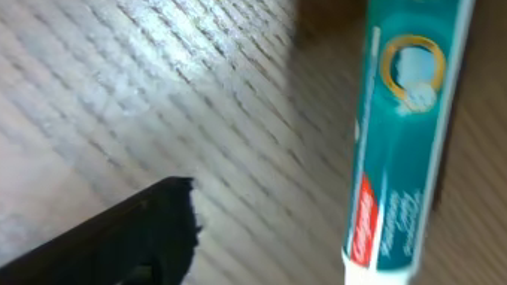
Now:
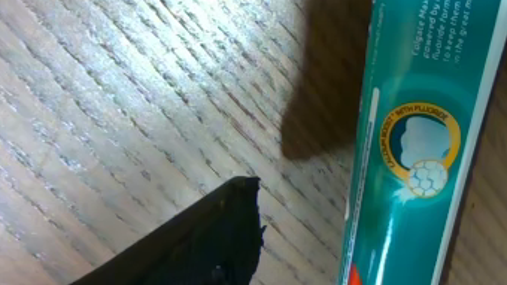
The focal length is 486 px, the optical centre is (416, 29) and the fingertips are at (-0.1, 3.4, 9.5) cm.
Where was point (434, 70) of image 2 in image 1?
[422, 10]
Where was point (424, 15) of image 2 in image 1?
out of view
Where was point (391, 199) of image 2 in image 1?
[392, 115]
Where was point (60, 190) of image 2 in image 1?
[117, 132]
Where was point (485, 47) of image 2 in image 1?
out of view
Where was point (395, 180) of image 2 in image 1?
[394, 99]
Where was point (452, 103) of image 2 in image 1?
[437, 35]
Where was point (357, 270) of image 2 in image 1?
[367, 178]
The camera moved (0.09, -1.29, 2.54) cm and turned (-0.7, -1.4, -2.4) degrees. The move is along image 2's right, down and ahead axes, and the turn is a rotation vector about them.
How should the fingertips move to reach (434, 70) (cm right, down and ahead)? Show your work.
Match in image 1: (422, 10)
Lens distortion: small
Corrected for the turn = (422, 10) rotated by (0.7, 1.4, 2.4) degrees = (435, 5)
Shift in y = 5 − 70 = -65 px
Pixels from centre = 5 − 29 = -24 px
Depth = (focal length × move down − pixels from centre × move ahead) ÷ shift = (486 × (-1.29) − (-24) × 2.54) ÷ (-65) = (-626.94 − (-60.96)) ÷ (-65) = -565.98 ÷ (-65) = 8.7 cm
Right of the camera = (x − centre x) × depth ÷ focal length = (434 − 416) × 8.7 ÷ 486 = 0.3 cm
Down from the camera = (y − centre y) × depth ÷ focal length = (70 − 29) × 8.7 ÷ 486 = 0.7 cm
From the fingertips = (right, down, depth) − fingertips = (0.3, 0.7, 8.7) − (-0.1, 3.4, 9.5) = (0.4, -2.7, -0.8) cm
Would the fingertips close on that exact spot? no
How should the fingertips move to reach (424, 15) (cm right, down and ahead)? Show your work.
Match in image 1: out of view, so can't triangulate
Depth by eye ≈ 8.5 cm
Right of the camera = (x − centre x) × depth ÷ focal length = (424 − 416) × 8.5 ÷ 486 = 0.1 cm
Down from the camera = (y − centre y) × depth ÷ focal length = (15 − 29) × 8.5 ÷ 486 = -0.2 cm
From the fingertips = (right, down, depth) − fingertips = (0.1, -0.2, 8.5) − (-0.1, 3.4, 9.5) = (0.2, -3.6, -1.0) cm
Would the fingertips close on that exact spot? no
